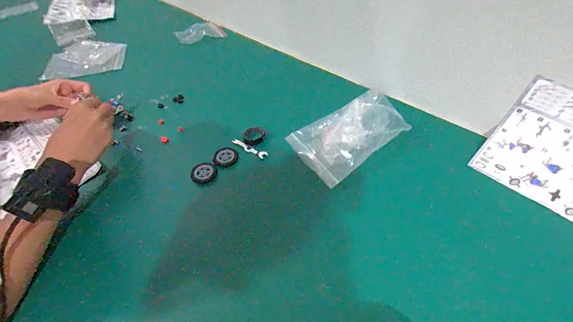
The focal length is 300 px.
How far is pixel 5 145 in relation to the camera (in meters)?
0.491

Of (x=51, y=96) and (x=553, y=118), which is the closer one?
(x=553, y=118)

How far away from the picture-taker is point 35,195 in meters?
0.329

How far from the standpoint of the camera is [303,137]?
0.464 m

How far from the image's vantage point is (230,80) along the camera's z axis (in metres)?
0.690

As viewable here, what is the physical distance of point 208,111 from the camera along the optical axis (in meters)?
0.602

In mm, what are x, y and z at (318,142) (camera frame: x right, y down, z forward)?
(49, -28, 456)

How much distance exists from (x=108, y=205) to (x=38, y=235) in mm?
107

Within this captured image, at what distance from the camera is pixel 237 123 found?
25.15 inches

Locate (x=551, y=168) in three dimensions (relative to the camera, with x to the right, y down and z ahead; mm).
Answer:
(352, 11, 401)

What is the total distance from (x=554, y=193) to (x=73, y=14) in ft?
3.665

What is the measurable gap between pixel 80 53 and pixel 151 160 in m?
0.369

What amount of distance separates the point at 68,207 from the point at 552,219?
0.603m

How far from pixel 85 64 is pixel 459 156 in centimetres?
74.2

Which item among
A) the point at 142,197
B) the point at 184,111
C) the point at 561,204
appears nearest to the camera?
the point at 561,204

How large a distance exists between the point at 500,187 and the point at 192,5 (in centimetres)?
88.5

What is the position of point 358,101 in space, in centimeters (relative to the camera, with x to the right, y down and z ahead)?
(11.5, -9.5, 48.3)

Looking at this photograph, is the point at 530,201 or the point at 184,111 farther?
the point at 184,111

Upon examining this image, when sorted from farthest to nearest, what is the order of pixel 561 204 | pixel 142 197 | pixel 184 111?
pixel 184 111
pixel 142 197
pixel 561 204

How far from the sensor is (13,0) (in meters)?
1.109

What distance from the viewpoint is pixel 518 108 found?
1.367ft

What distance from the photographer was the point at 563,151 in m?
0.403

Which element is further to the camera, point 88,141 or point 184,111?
point 184,111
